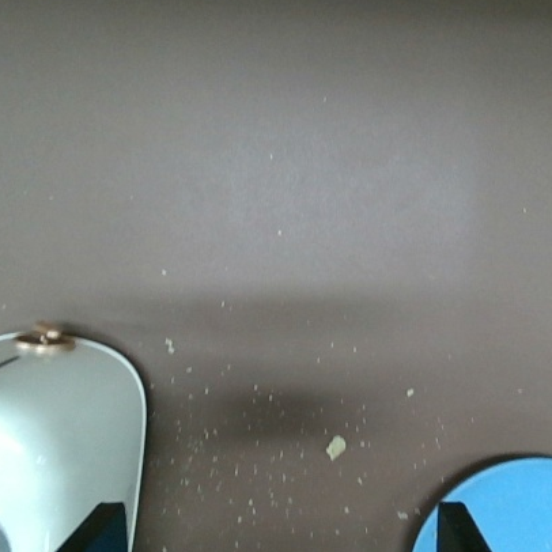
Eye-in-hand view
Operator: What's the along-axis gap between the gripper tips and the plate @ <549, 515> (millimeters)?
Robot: Approximately 271mm.
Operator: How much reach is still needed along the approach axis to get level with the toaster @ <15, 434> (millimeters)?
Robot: Approximately 92mm.
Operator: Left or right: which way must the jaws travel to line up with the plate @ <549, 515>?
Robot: Right.
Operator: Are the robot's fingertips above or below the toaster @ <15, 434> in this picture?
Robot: Below.
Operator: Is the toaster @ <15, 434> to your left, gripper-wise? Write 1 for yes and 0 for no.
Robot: 1
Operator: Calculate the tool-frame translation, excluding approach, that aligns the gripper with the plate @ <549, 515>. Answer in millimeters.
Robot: 208mm to the right; 134mm down.
